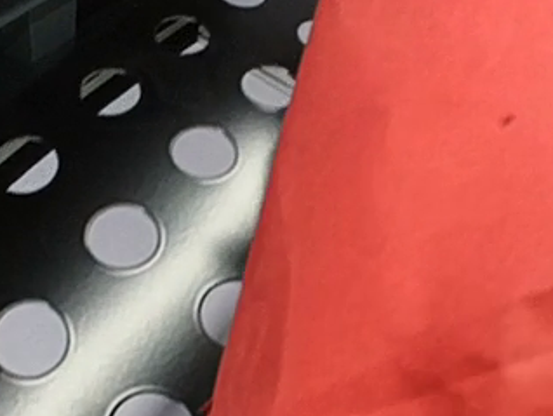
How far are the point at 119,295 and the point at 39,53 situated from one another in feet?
8.910

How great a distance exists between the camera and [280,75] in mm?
226

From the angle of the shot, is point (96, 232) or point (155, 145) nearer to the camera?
point (96, 232)

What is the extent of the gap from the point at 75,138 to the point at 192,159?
0.133ft

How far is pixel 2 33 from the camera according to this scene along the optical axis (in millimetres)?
2501

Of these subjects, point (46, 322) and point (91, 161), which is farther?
point (91, 161)

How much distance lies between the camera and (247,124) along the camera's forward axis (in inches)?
8.18

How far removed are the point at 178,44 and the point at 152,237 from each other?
0.088 m

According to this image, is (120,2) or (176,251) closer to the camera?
(176,251)

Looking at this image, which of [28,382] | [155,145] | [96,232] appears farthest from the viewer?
[155,145]

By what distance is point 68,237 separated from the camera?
0.169 meters

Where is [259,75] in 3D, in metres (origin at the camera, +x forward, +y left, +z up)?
(0.223, 0.006, 0.051)

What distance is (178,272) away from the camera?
0.171 meters

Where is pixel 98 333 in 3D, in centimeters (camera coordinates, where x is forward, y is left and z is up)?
(15.5, 5.0, -3.4)

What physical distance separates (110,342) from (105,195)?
0.159ft

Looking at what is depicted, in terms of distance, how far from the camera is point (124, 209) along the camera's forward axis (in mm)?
178

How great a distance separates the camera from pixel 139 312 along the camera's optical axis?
161mm

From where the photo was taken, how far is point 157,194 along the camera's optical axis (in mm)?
184

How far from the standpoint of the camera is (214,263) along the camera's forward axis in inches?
6.89

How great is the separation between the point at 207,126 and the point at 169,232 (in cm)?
4.6

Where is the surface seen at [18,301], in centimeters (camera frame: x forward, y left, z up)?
(15.4, 7.4, -2.6)

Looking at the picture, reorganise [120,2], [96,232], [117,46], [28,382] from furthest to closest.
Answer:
[120,2] > [117,46] > [96,232] > [28,382]

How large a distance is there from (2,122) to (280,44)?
11.5 cm
